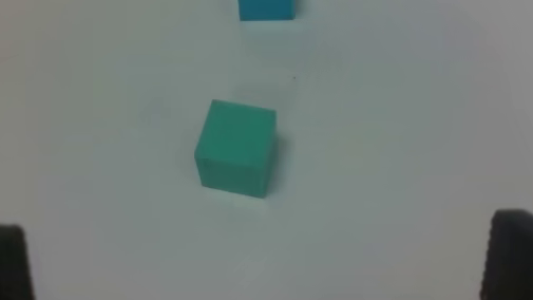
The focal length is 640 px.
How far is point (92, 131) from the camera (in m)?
0.427
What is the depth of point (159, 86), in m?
0.449
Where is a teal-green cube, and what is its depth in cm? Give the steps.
Location: (235, 149)
Endpoints: (227, 190), (245, 105)
Span in pixels = √((245 − 227)² + (190 − 105)²) = 87 px
Physical span ≈ 5.3 cm
Depth = focal length × physical span ÷ span in pixels = 640 × 5.3 ÷ 87 = 39.0 cm
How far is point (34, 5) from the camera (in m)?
0.503
